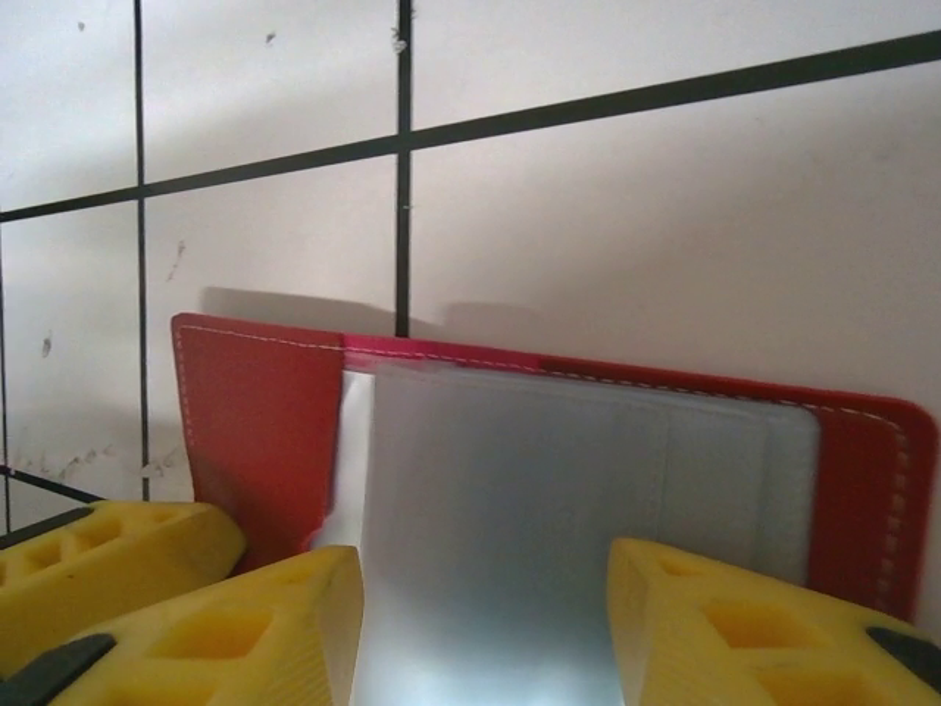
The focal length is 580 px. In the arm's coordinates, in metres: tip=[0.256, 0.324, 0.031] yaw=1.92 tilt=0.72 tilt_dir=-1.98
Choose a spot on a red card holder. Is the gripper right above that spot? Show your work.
Red card holder: pixel (259, 383)
Where the gripper would land: (513, 555)
Offset right in the picture ≈ -0.066 m
Offset up in the picture ≈ 0.030 m
Picture right, in the arm's axes = (cos(yaw), sin(yaw)) = (cos(1.92), sin(1.92)) = (-0.342, 0.940)
Picture up, in the arm's axes = (-sin(yaw), cos(yaw)) = (-0.940, -0.342)
Move = offset right × picture right + offset up × picture up = -0.066 × (-0.342, 0.940) + 0.030 × (-0.940, -0.342) = (-0.006, -0.072) m
New position = tip + move = (0.256, 0.324) + (-0.006, -0.072) = (0.250, 0.252) m
Distance to move = √((-0.006)² + (-0.072)²) = 0.072 m
Lined up (within 0.02 m)? 0.072 ≥ 0.02, so no
